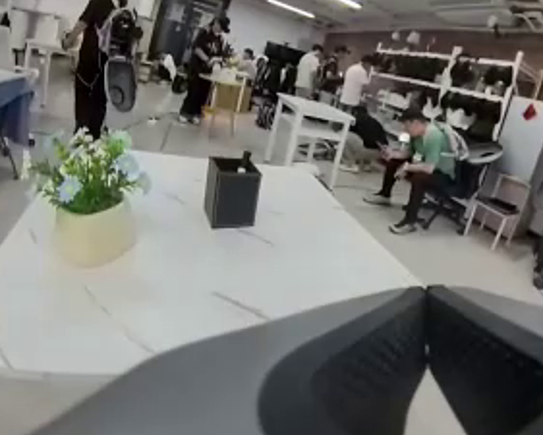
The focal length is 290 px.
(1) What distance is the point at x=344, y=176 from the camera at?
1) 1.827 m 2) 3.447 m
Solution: 2
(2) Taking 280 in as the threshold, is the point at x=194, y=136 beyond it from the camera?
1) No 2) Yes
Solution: 1
